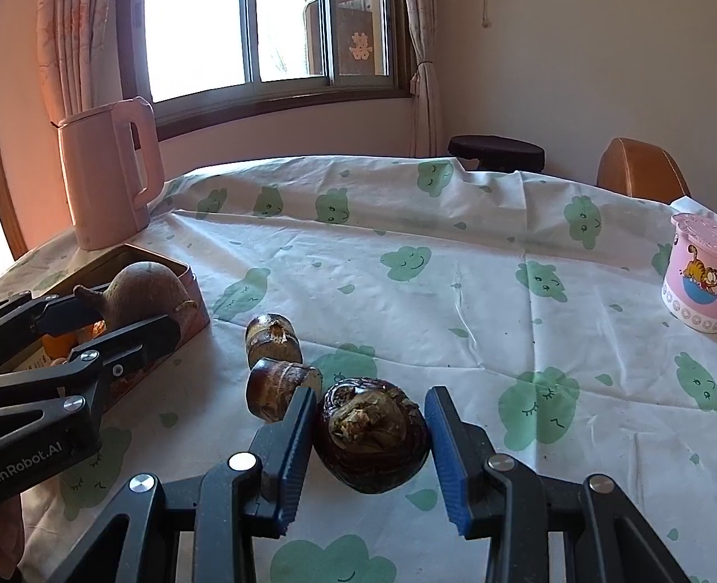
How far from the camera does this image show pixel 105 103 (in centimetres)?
77.9

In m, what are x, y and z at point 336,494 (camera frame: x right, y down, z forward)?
(-0.011, 0.093, 0.140)

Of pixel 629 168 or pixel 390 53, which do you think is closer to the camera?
pixel 629 168

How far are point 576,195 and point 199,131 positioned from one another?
130.3 cm

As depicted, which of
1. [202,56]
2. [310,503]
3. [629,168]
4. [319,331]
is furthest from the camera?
[202,56]

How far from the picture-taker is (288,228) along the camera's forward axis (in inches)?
15.42

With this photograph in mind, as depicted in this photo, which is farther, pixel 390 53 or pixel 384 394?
pixel 390 53

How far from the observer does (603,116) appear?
158.5cm

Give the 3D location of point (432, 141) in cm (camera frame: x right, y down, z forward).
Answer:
(49.9, -103.1, 217.3)

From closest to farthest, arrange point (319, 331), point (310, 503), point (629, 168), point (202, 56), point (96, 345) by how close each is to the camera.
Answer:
point (96, 345) < point (310, 503) < point (319, 331) < point (629, 168) < point (202, 56)

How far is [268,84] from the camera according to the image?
1.355 meters

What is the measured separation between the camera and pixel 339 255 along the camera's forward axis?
330mm

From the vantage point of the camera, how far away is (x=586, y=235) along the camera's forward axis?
0.302m

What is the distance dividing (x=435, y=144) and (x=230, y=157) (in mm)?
1467

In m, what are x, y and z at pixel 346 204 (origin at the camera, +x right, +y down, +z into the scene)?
(-0.014, -0.100, 0.390)

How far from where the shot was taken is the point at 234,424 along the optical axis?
174 mm

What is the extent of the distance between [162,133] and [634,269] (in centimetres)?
138.1

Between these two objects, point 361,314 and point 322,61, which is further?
point 322,61

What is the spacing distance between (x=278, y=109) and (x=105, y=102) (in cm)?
79.3

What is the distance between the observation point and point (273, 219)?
41.2cm

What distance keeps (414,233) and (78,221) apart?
1.648 feet

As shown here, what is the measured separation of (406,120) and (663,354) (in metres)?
2.292

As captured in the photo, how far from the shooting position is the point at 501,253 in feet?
1.046
